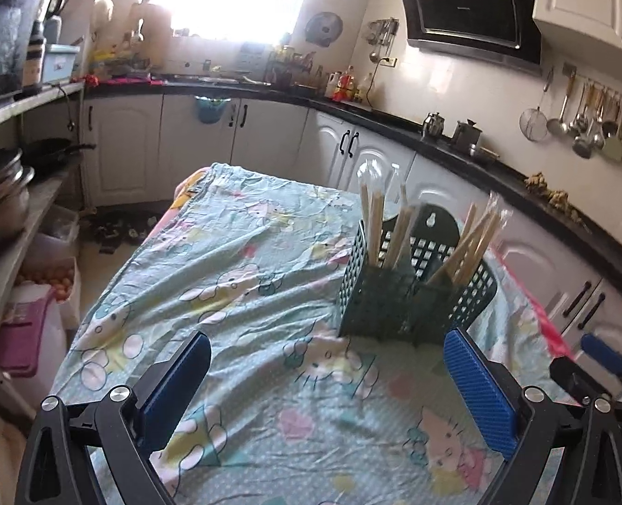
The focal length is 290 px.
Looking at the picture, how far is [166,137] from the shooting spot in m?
1.231

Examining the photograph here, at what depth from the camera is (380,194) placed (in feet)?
0.755

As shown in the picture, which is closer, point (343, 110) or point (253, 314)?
point (253, 314)

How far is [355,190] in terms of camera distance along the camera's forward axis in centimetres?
131.2

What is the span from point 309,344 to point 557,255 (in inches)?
29.05

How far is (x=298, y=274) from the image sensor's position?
405 millimetres

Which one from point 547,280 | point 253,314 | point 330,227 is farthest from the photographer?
point 547,280

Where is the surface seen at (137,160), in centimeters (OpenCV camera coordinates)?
(-88.7, -46.6, 121.9)

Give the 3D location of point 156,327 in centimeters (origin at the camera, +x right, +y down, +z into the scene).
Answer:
(-17.0, 8.1, 27.6)

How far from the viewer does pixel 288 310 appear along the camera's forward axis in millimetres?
349

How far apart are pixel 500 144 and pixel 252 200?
4.120ft

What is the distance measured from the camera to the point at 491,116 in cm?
112.8

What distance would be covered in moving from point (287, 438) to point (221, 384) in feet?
0.259

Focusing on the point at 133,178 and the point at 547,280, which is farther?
the point at 133,178

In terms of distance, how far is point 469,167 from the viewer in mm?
783

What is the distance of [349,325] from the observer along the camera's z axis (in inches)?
12.92

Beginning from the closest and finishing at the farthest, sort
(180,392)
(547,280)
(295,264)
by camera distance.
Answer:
(180,392)
(295,264)
(547,280)

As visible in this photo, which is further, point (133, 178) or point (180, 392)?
point (133, 178)

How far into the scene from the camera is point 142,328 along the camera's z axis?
0.270 metres

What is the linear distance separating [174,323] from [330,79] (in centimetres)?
200.7

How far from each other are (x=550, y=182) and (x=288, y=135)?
141.2cm

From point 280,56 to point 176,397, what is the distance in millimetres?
2126

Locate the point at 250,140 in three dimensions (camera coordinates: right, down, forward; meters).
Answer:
(-0.336, -0.615, 1.482)
